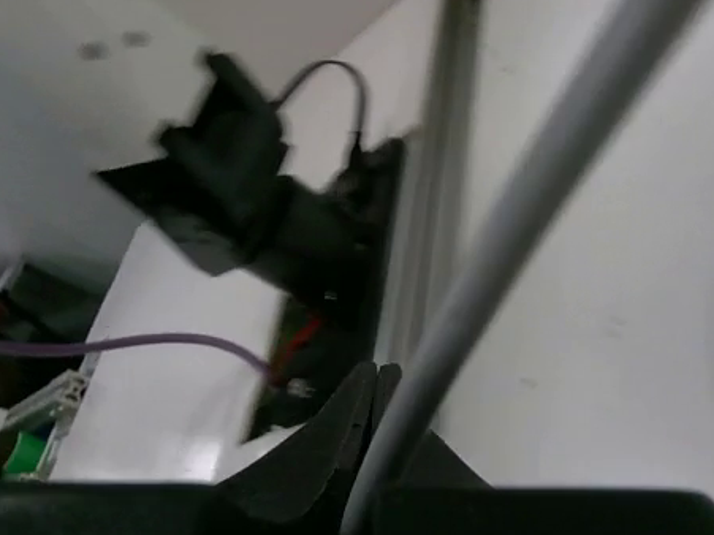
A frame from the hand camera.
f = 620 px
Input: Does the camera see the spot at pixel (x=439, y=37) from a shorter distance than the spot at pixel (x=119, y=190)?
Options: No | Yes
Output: No
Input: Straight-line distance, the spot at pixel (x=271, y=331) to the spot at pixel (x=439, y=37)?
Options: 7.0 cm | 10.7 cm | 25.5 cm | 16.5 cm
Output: 25.5 cm
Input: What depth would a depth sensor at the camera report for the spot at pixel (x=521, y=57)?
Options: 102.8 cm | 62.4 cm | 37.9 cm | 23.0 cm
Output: 37.9 cm
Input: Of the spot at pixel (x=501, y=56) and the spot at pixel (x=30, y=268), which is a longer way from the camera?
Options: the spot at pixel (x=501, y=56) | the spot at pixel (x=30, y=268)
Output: the spot at pixel (x=30, y=268)
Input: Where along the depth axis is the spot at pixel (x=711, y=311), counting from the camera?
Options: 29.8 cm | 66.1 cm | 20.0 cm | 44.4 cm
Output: 20.0 cm
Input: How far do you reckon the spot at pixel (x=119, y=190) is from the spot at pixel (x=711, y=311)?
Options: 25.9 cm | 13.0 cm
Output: 25.9 cm
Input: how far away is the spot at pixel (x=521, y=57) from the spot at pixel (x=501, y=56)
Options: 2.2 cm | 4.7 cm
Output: 2.2 cm
